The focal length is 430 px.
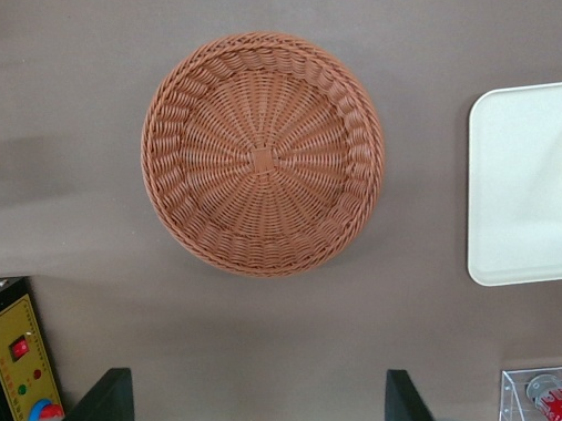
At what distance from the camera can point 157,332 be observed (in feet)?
2.11

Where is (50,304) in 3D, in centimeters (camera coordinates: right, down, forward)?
(-34.4, 14.1, 64.2)

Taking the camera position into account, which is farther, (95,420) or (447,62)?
(447,62)

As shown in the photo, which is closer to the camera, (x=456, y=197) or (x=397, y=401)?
(x=397, y=401)

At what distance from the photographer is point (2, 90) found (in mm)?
573

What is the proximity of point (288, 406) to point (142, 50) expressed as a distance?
55.4 cm

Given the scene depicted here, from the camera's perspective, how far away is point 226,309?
62.9cm

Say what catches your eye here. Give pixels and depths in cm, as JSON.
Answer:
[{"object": "basket", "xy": [262, 152], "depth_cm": 56.1}, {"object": "tray", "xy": [524, 187], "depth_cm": 56.3}]

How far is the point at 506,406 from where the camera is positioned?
640 millimetres

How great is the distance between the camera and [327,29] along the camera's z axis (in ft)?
1.75

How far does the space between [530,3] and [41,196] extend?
0.67 meters

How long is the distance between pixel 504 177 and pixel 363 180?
0.648 feet

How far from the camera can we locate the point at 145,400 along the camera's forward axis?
26.56 inches

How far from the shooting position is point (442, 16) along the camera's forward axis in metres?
0.52

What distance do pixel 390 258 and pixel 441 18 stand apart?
310 millimetres

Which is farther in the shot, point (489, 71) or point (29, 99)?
point (29, 99)

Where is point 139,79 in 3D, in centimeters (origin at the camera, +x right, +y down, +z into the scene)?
(-17.9, -16.5, 56.0)

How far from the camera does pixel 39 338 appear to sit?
0.64 metres
